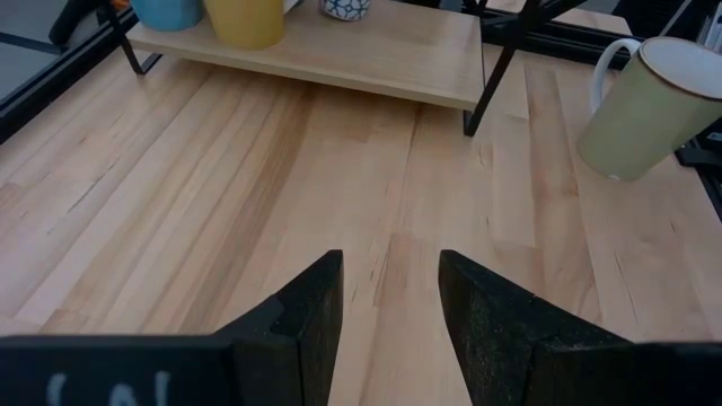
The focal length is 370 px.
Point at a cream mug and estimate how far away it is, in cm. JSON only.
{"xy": [660, 106], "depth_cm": 32.9}
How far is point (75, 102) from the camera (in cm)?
39.3
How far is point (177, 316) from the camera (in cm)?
27.0
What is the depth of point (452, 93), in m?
0.396
